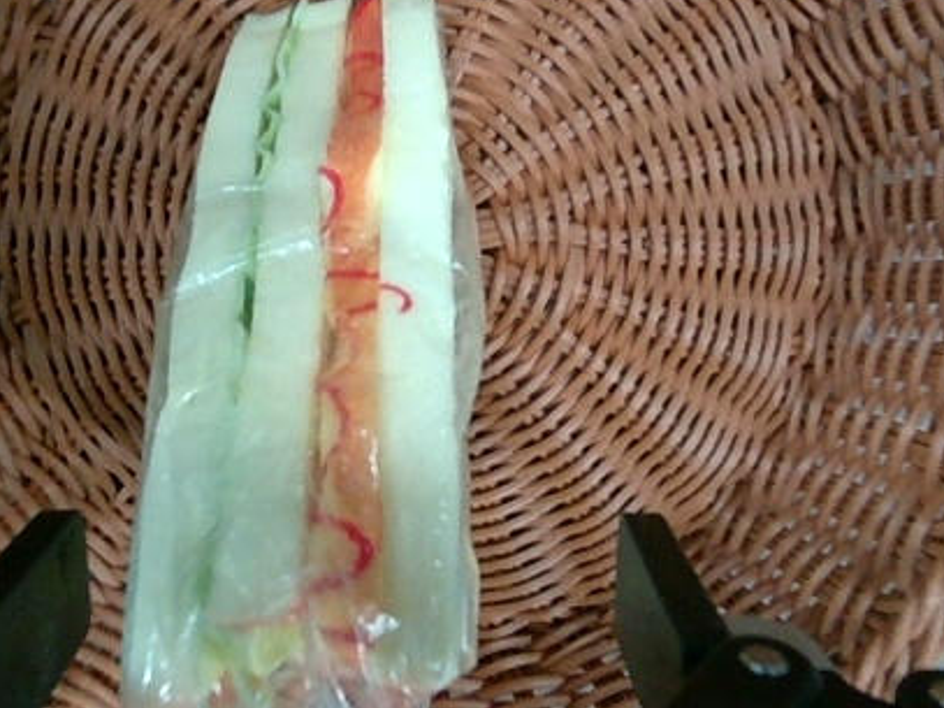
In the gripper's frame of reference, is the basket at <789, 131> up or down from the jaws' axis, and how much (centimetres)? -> Up by 6.8cm
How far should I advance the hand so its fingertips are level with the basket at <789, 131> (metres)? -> Approx. 0.074m
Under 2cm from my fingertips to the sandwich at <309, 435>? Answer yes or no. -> No
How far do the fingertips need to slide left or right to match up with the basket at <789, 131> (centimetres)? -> Right by 10.4cm
